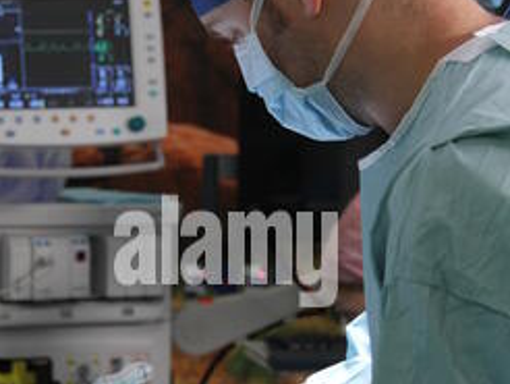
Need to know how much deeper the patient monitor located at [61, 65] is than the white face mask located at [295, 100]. 1.40 m
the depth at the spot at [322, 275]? 3.72 m
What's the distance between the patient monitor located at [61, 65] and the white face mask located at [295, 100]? 1.46 m
